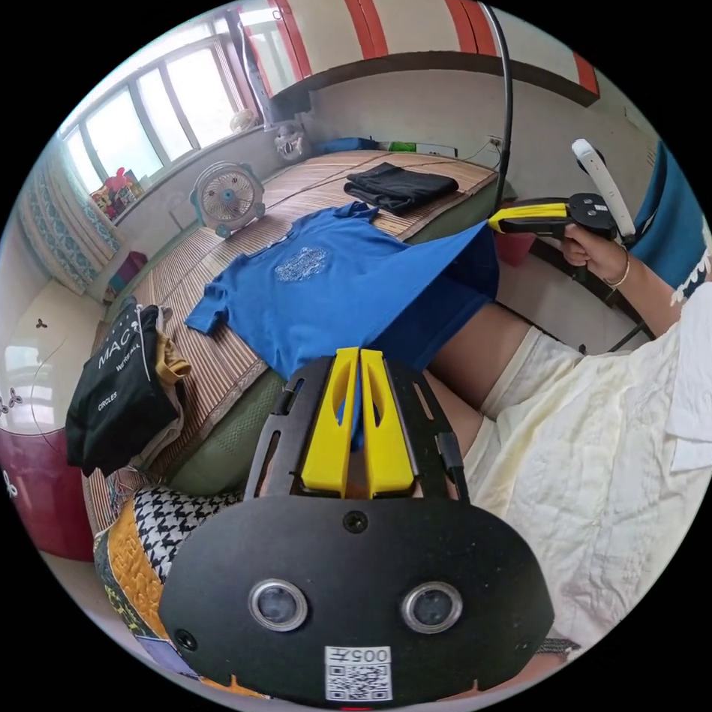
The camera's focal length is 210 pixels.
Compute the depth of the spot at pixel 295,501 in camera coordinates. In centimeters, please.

Roughly 5.0 centimeters.

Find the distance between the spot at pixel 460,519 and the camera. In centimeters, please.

Roughly 4.4 centimeters.

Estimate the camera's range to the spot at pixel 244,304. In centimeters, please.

Roughly 51.8 centimeters.

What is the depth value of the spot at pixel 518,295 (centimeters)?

Roughly 107.2 centimeters.

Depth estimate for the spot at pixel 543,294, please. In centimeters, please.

Roughly 104.8 centimeters.

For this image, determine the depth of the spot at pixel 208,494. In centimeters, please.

Roughly 35.7 centimeters.

